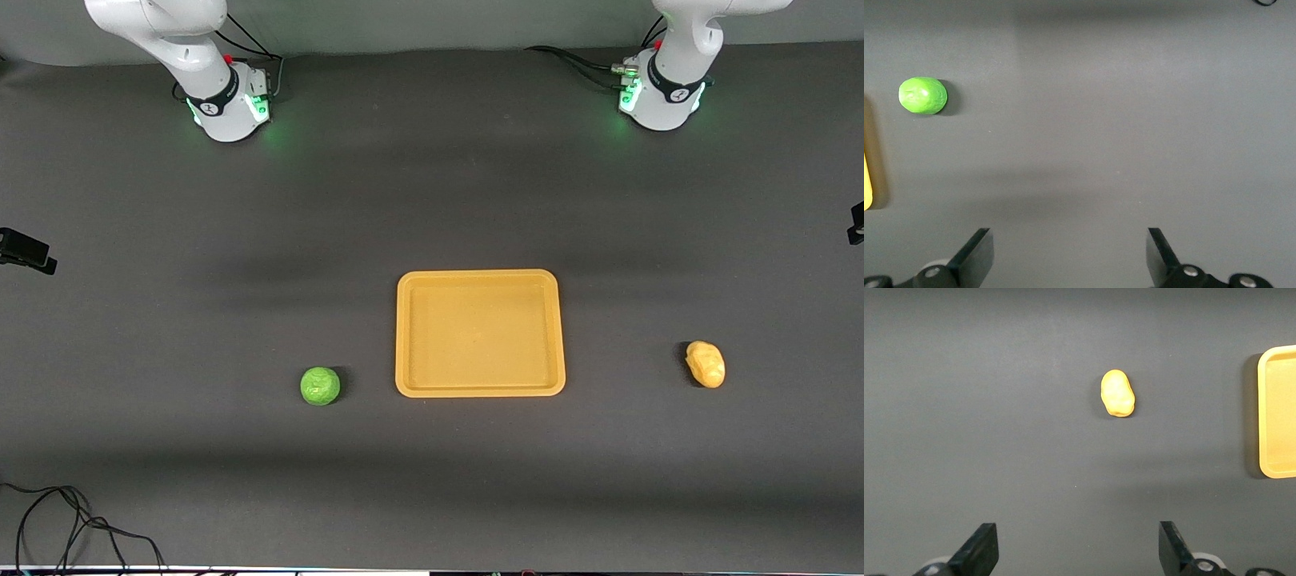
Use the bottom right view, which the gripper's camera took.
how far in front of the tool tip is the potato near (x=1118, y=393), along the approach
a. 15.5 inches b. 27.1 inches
a
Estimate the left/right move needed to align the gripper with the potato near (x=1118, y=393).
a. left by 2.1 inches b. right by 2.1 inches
b
